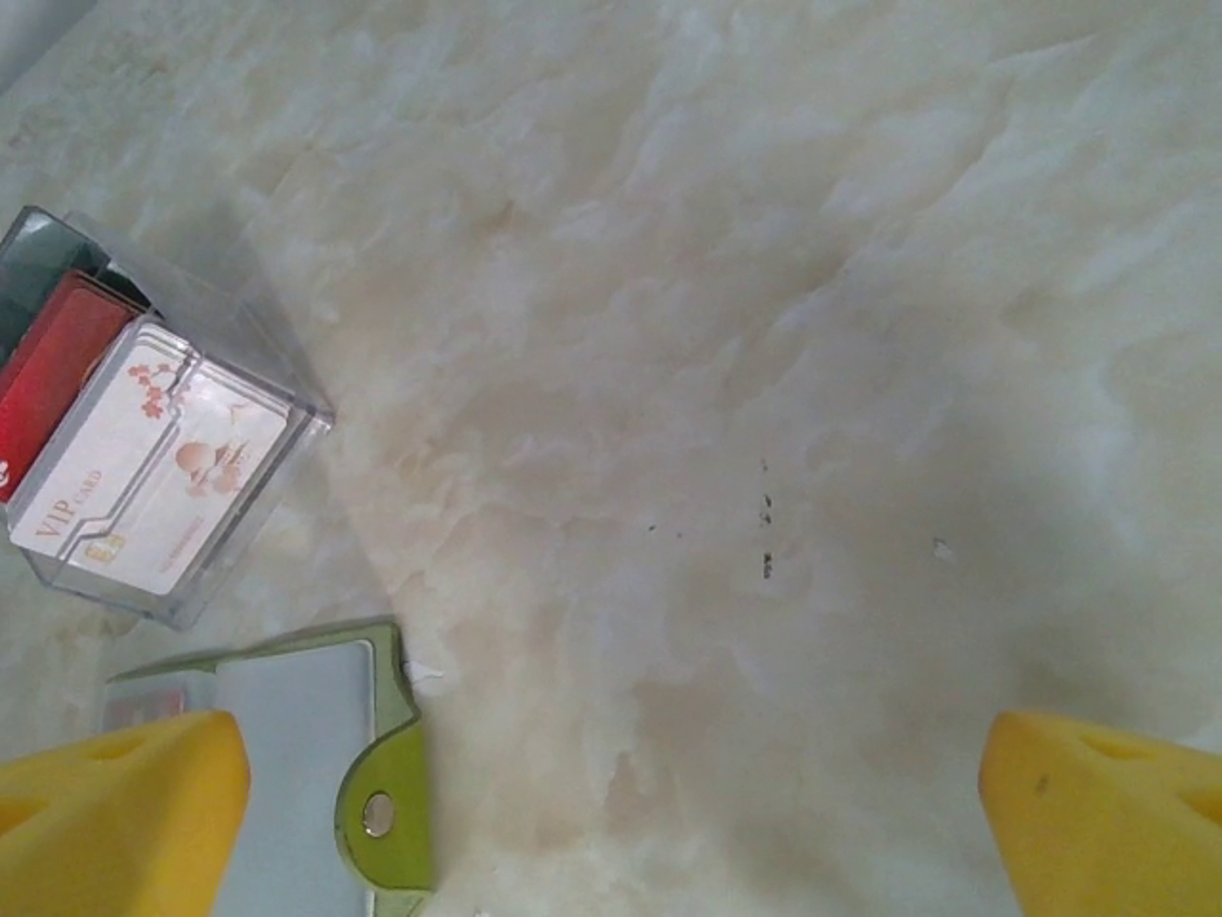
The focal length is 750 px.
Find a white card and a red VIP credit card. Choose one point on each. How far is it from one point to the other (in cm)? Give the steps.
White card: pixel (163, 440), depth ≈ 25.9 cm
Red VIP credit card: pixel (83, 316), depth ≈ 25.4 cm
Offset across the image ≈ 4.9 cm
Depth offset = 25.9 − 25.4 = 0.5 cm
Total distance = √(offset across the image² + depth offset²) = √(4.9² + 0.5²) = 4.9 cm
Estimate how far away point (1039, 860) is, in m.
0.08
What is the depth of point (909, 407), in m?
0.18
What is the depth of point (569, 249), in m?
0.24
